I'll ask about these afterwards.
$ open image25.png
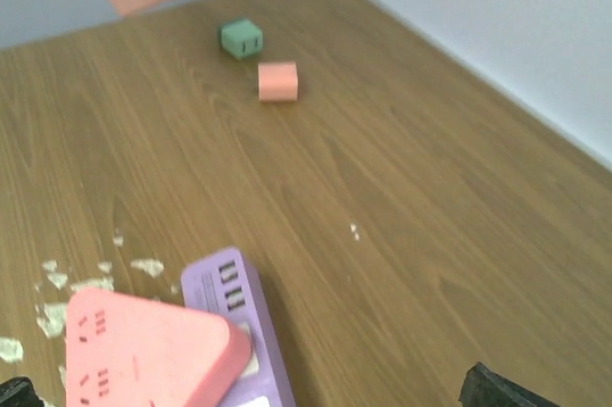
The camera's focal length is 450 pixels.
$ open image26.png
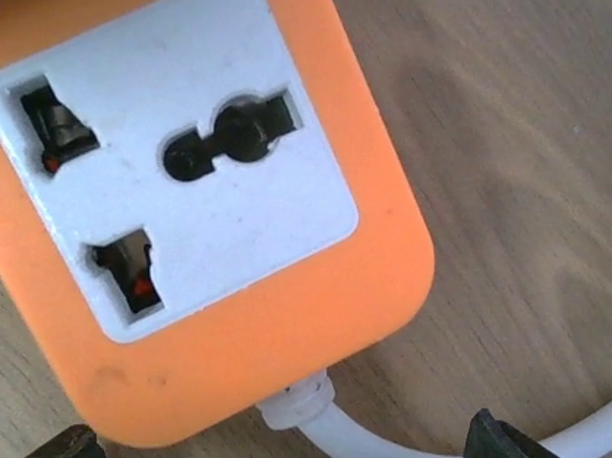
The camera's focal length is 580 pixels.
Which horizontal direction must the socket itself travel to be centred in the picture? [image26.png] right
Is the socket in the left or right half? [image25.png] left
